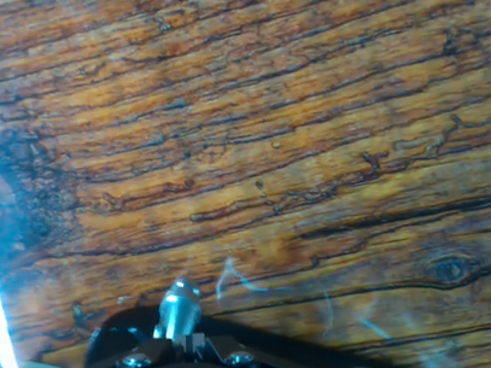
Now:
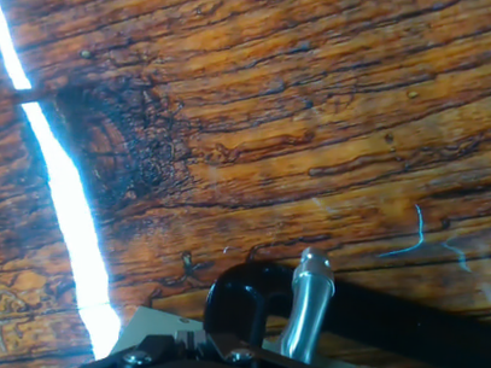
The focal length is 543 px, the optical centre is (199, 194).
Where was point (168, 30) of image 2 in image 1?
[54, 88]
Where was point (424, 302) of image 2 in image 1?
[302, 338]
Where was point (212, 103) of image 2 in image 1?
[98, 154]
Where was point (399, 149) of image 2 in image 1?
[269, 194]
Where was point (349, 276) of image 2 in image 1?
[234, 317]
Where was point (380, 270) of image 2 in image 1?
[261, 310]
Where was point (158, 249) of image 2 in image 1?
[47, 300]
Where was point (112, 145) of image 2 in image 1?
[0, 196]
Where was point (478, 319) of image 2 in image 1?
[355, 352]
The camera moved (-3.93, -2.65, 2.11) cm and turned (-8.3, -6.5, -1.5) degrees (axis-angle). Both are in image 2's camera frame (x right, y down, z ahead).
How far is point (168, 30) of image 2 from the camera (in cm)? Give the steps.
Match in image 1: (54, 88)
Lens distortion: small
Without the rotation = (54, 88) rotated by (8.3, 6.5, 1.5) degrees = (118, 4)
Disparity in x = 118 − 168 = -50 px
Pixels from centre = 118 − 199 = -81 px
Depth = (focal length × move right − pixels from centre × move ahead) / disparity = (543 × (-3.93) − (-81) × 2.11) / (-50) = (-2133.99 − (-170.91)) / (-50) = -1963.08 / (-50) = 39.3 cm
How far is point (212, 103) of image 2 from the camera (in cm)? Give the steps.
Match in image 1: (98, 154)
Lens distortion: small
Without the rotation = (98, 154) rotated by (8.3, 6.5, 1.5) degrees = (161, 73)
Disparity in x = 161 − 212 = -51 px
Pixels from centre = 161 − 199 = -38 px
Depth = (focal length × move right − pixels from centre × move ahead) / disparity = (543 × (-3.93) − (-38) × 2.11) / (-51) = (-2133.99 − (-80.18)) / (-51) = -2053.81 / (-51) = 40.3 cm
